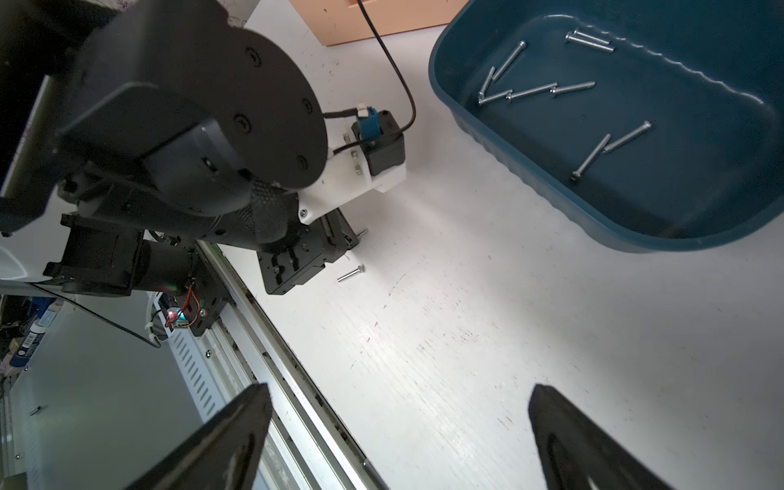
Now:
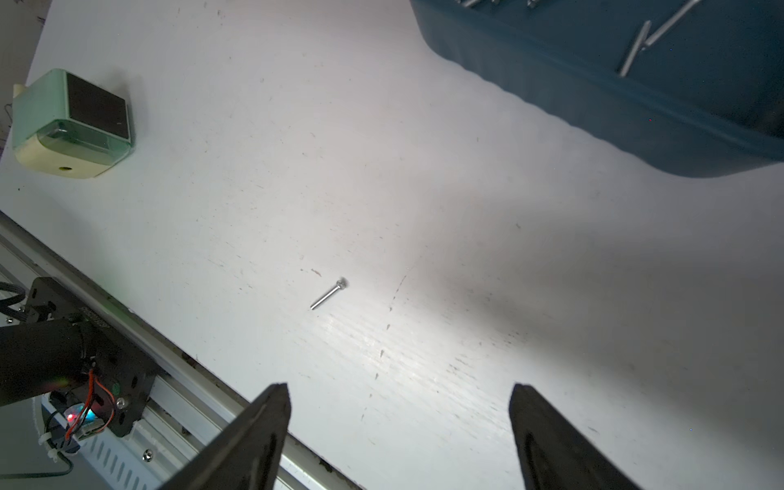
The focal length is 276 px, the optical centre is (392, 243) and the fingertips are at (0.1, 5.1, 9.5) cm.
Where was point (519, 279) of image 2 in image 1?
[482, 294]
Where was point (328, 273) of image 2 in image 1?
[354, 260]
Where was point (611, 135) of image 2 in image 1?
[561, 209]
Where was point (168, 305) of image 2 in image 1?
[248, 257]
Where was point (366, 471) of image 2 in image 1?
[345, 407]
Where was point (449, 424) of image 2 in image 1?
[409, 388]
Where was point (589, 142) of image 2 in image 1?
[550, 209]
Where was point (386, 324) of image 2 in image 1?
[383, 304]
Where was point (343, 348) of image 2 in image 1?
[351, 314]
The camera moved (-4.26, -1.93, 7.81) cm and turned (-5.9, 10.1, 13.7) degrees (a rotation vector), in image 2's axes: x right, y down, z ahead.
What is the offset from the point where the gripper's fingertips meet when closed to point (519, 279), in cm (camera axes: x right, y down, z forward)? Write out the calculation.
Match in image 1: (482, 294)
Lens distortion: small
Without the rotation = (482, 294) rotated by (5.9, -10.1, -13.7) degrees = (436, 248)
Shift in x = 436 - 519 = -83 px
Pixels from centre = 436 - 392 = 44 px
Depth = (focal length * move right - pixels from centre * move ahead) / shift = (276 * (-4.26) - 44 * 7.81) / (-83) = (-1175.76 - 343.64) / (-83) = -1519.4 / (-83) = 18.3 cm
Right of the camera ~ 8.4 cm
Down from the camera ~ 2.2 cm
From the fingertips = (right, down, depth) - fingertips = (8.4, 2.2, 18.3) - (0.1, 5.1, 9.5) = (8.3, -2.9, 8.8) cm
Between the fingers? no
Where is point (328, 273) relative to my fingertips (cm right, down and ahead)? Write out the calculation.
Match in image 1: (354, 260)
Lens distortion: small
Without the rotation = (354, 260) rotated by (5.9, -10.1, -13.7) degrees = (305, 247)
Shift in y = 247 - 273 = -26 px
Pixels from centre = 247 - 243 = 4 px
Depth = (focal length * move down - pixels from centre * move ahead) / shift = (276 * (-1.93) - 4 * 7.81) / (-26) = (-532.68 - 31.24) / (-26) = -563.92 / (-26) = 21.7 cm
Right of the camera ~ -5.1 cm
Down from the camera ~ 2.2 cm
From the fingertips = (right, down, depth) - fingertips = (-5.1, 2.2, 21.7) - (0.1, 5.1, 9.5) = (-5.2, -2.9, 12.2) cm
Between the fingers? no
